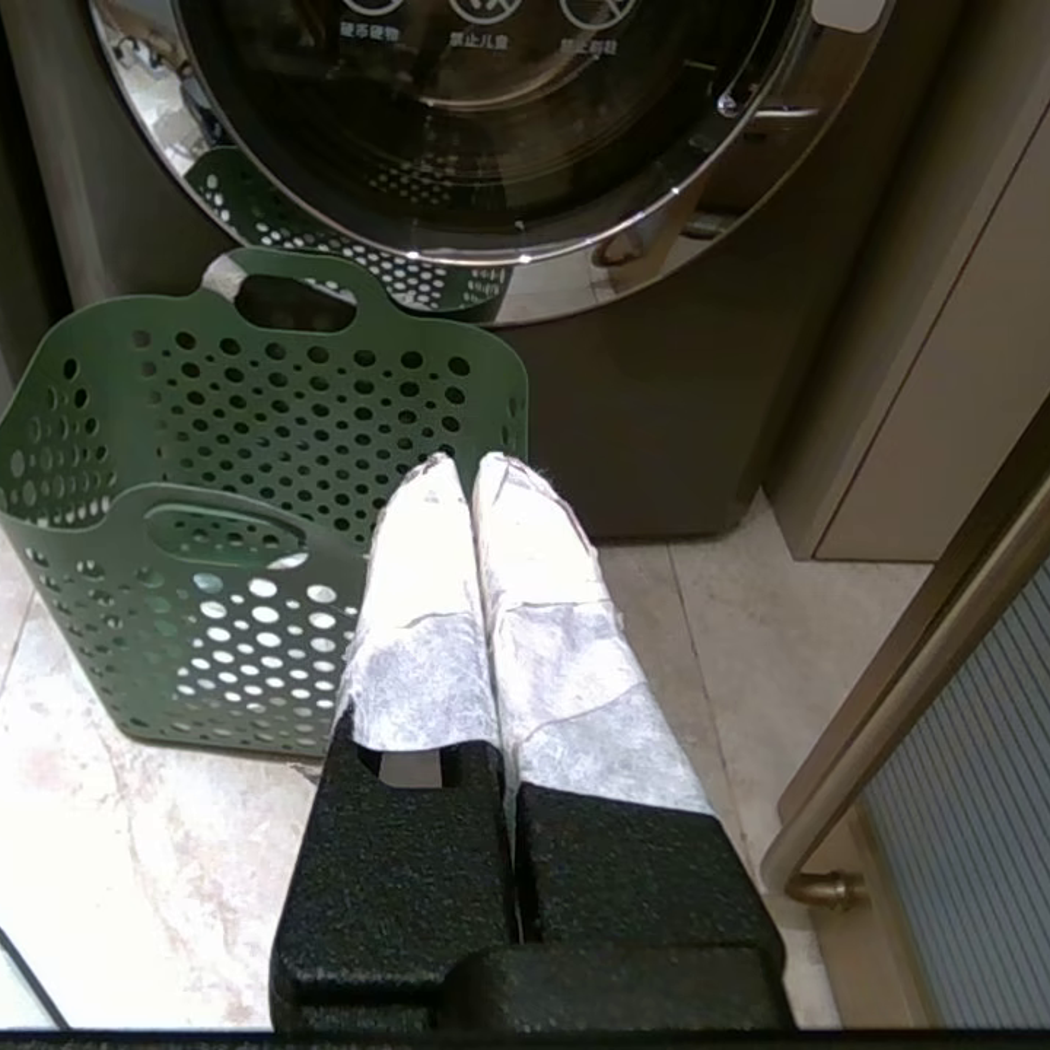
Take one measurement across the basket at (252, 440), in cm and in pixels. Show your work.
Actual size ≈ 38.7 cm
Opposite edges: (90, 682), (366, 273)
Size in pixels = √((366 − 90)² + (682 − 273)²) = 493 px
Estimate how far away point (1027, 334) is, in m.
0.786
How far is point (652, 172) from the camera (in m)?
0.689
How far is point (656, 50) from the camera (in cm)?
63.4
